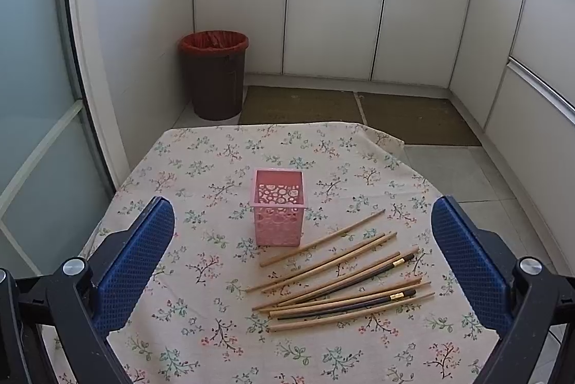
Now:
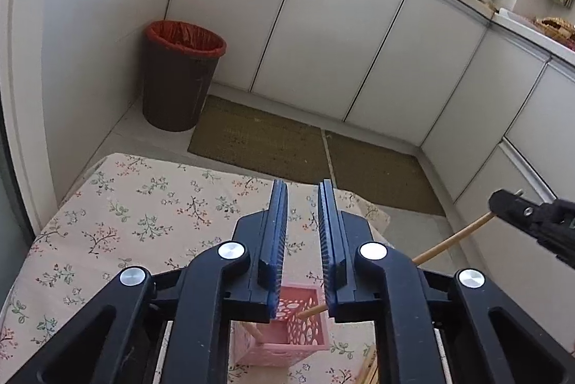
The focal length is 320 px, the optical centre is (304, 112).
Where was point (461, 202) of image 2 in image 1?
[488, 128]
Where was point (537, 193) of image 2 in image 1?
[545, 98]
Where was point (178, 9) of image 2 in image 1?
[203, 22]
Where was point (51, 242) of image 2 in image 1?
[127, 190]
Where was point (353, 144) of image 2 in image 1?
[385, 99]
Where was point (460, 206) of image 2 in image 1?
[488, 132]
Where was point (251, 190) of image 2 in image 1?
[272, 133]
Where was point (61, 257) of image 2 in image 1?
[135, 196]
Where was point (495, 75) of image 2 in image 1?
[491, 4]
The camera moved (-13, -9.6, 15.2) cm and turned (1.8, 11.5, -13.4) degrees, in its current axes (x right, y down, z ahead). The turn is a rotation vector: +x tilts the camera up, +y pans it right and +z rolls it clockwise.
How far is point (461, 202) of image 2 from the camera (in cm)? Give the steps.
Match in image 1: (488, 128)
Lens distortion: too large to triangulate
Estimated depth ≈ 103.8 cm
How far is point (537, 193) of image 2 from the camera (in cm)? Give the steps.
Match in image 1: (545, 98)
Lens distortion: too large to triangulate
Estimated depth ≈ 72.2 cm
